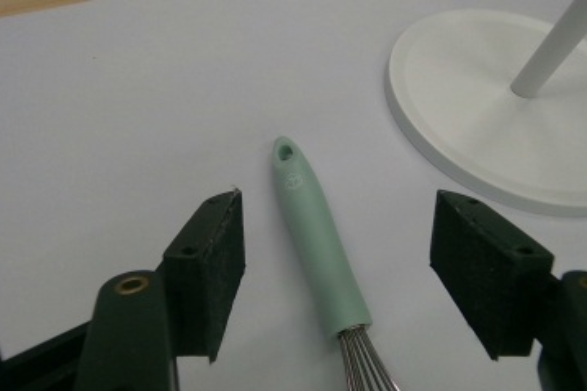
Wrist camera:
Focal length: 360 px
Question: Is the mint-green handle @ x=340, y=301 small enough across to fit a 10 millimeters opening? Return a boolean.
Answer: False

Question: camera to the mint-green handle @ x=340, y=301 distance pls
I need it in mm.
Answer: Maybe 161 millimeters.

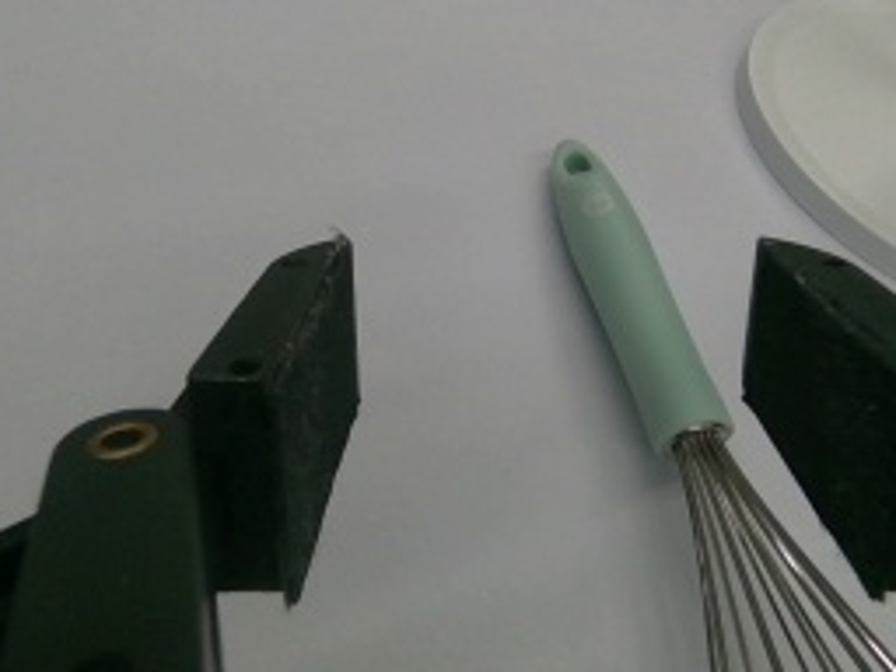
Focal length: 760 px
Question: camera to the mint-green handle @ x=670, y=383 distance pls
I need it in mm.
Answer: Maybe 202 millimeters.

